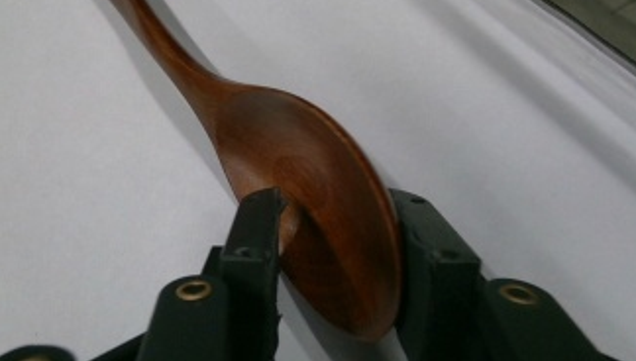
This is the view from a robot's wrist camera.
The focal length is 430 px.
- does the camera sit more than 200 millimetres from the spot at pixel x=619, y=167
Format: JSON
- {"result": false}
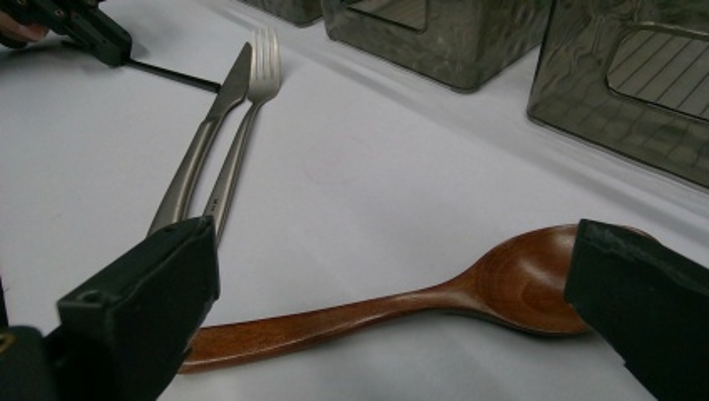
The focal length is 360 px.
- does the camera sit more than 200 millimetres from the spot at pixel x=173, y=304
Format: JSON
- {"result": false}
